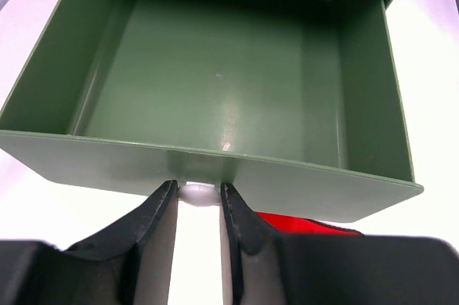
How much space is there between your fingertips and the green drawer at pixel (196, 162), in millimetres?
=> 29 mm, roughly.
From the tips of the fingers, how far is it to the small white knob at pixel (196, 192), in millimetres?
=> approx 14 mm
